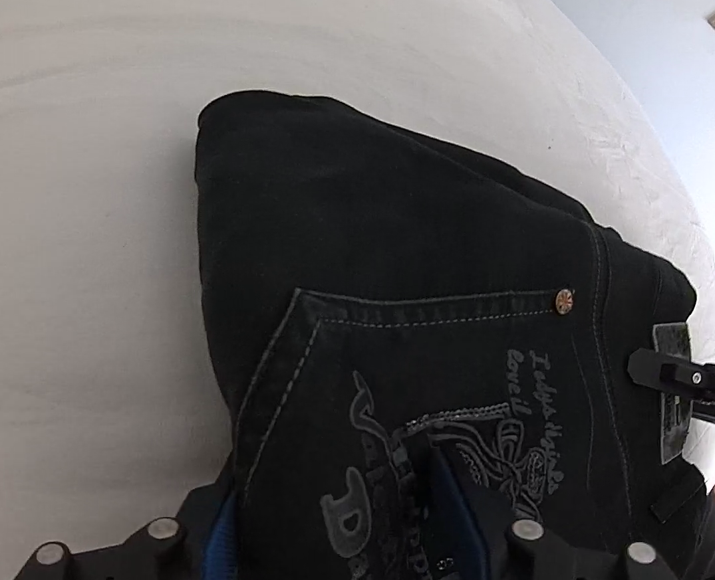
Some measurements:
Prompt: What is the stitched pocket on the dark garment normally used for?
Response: It is normally used for carrying small personal items.

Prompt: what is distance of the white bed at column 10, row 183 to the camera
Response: The distance from the camera to the white bed at column 10, row 183 is 105 millimeters.

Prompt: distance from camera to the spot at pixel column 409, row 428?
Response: The distance from the camera to the spot at pixel column 409, row 428 is 111 millimeters.

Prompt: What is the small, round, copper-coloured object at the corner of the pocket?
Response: It is a metal rivet.

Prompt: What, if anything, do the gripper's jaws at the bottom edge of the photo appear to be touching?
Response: The gripper's jaws appear to be touching a folded pair of black jeans.

